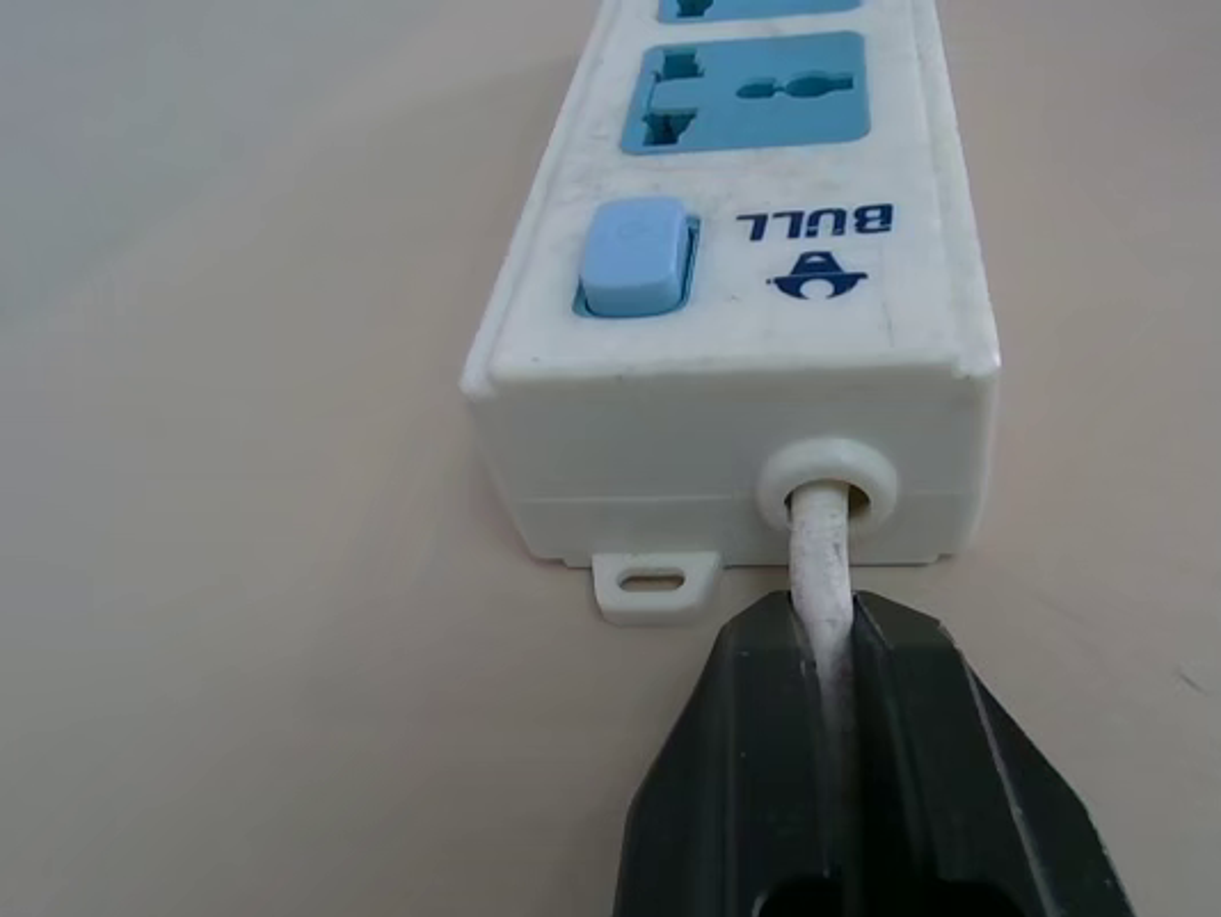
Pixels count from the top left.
the blue switch - width (centimeters) ... 1.2
